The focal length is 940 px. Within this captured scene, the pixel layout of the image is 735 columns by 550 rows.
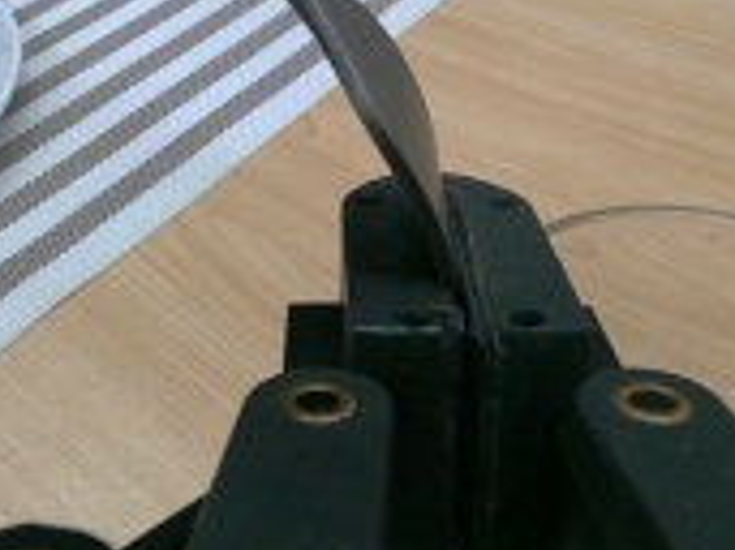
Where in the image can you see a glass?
[728, 388]

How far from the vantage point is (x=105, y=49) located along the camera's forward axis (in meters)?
0.34

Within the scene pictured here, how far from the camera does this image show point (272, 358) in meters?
0.24

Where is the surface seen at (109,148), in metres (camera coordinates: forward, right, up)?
(0.304, -0.085, 0.042)

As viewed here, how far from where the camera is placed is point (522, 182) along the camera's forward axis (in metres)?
0.29

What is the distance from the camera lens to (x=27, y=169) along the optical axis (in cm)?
29.6

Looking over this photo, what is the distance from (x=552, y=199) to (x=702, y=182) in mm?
49

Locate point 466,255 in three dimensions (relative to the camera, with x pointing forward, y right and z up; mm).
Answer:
(91, 10, 2)

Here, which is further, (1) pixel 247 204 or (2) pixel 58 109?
(2) pixel 58 109

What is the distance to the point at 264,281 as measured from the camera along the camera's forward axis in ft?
0.86

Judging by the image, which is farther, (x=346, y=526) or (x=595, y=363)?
(x=595, y=363)

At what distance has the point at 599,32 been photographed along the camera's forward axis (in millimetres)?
354

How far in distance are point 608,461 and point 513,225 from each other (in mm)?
35

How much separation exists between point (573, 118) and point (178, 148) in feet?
0.44

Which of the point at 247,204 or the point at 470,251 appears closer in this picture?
the point at 470,251

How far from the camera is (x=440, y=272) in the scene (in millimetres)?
88

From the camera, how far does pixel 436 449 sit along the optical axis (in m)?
0.08

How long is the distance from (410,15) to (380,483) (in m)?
0.32
